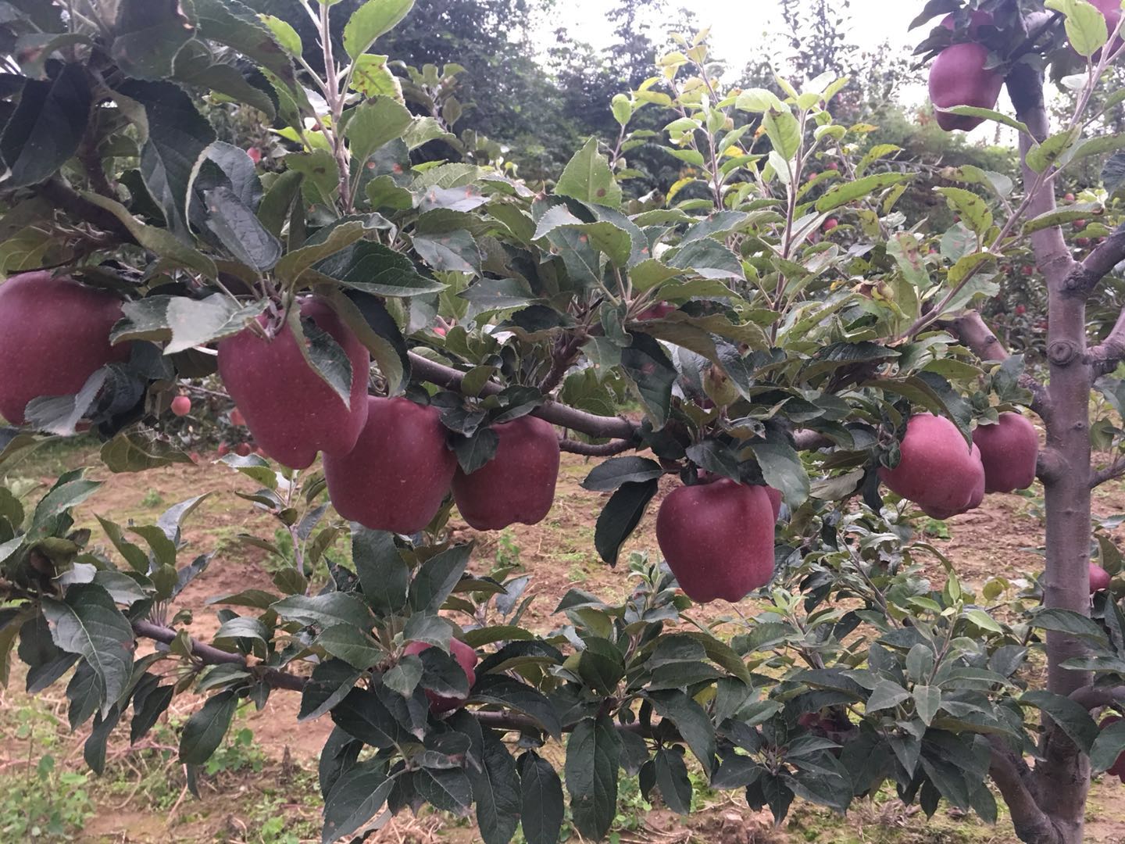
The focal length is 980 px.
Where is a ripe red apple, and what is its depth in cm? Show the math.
Position in the image: (295, 389)
Opposite edges: (248, 329), (344, 452)
Size in the image = √((344 - 248)² + (452 - 329)²) = 156 px
Actual size ≈ 7.6 cm
Distance from the camera = focal length × actual size / size in the image = 980 × 7.6 / 156 = 47.7 cm
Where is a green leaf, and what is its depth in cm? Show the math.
Position in the image: (171, 148)
Opposite edges: (162, 82), (184, 242)
Size in the image = √((184 - 162)² + (242 - 82)²) = 162 px
Actual size ≈ 7.2 cm
Distance from the camera = focal length × actual size / size in the image = 980 × 7.2 / 162 = 43.6 cm
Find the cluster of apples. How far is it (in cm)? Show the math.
Position in the image: (962, 463)
Opposite edges: (880, 478), (1038, 448)
Size in the image = √((1038 - 880)² + (478 - 448)²) = 161 px
Actual size ≈ 13.4 cm
Distance from the camera = focal length × actual size / size in the image = 980 × 13.4 / 161 = 81.6 cm
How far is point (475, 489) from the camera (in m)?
0.640
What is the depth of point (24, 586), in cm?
64.8
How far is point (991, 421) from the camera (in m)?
0.908
